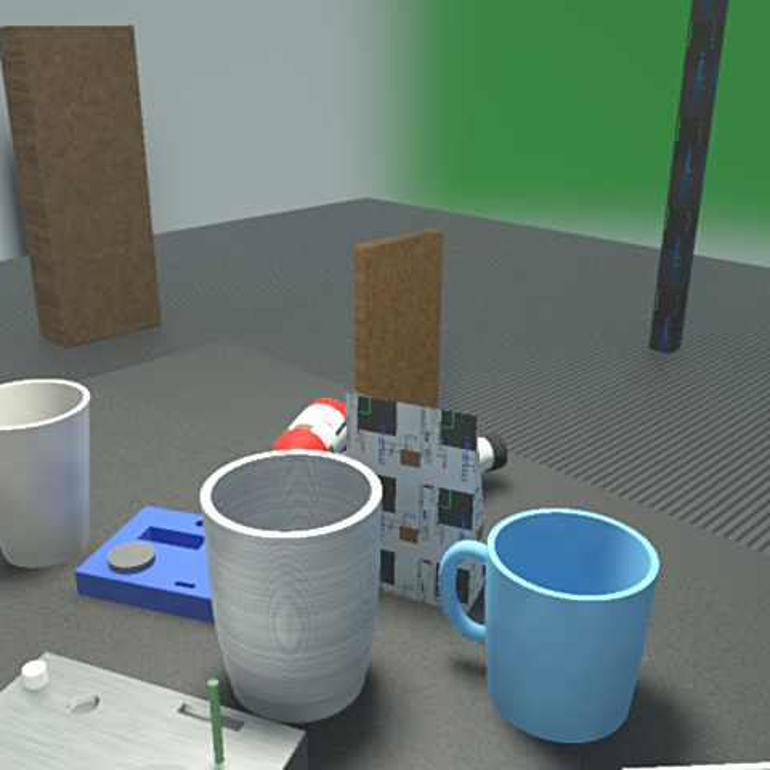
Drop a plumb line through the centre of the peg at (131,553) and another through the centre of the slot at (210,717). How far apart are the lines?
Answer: roughly 16.7cm
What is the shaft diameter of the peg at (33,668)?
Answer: roughly 1.2cm
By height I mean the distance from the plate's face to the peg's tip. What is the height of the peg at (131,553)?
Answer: roughly 0.6cm
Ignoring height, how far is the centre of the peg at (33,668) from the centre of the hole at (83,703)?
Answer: roughly 3.5cm
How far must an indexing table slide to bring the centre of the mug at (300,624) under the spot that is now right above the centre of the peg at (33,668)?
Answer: roughly 14.2cm
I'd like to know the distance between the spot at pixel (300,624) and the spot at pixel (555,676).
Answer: roughly 13.0cm
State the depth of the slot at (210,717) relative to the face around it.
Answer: roughly 0.5cm
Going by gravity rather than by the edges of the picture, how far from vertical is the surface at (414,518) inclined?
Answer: roughly 0 deg
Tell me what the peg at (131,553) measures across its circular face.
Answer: roughly 3.1cm
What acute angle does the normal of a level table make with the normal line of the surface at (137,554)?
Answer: roughly 0 deg
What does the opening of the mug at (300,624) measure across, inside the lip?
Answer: roughly 8.5cm
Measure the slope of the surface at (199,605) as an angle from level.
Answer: roughly 89 deg
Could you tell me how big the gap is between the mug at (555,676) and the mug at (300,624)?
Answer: roughly 3.7cm
